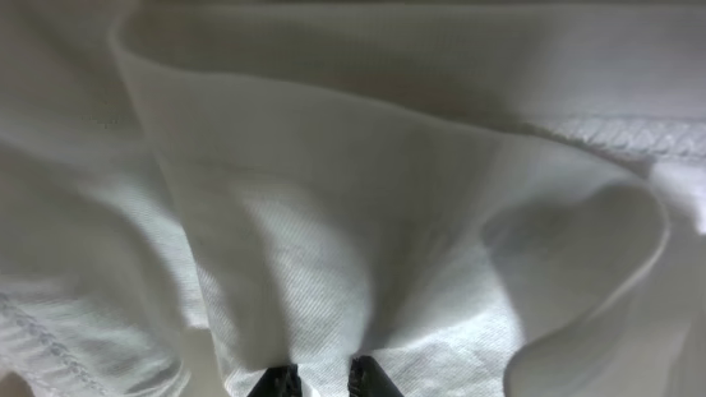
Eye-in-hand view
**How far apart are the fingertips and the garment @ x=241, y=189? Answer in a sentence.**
Distance from the claw tips to the garment @ x=241, y=189 is estimated at 0.047m.

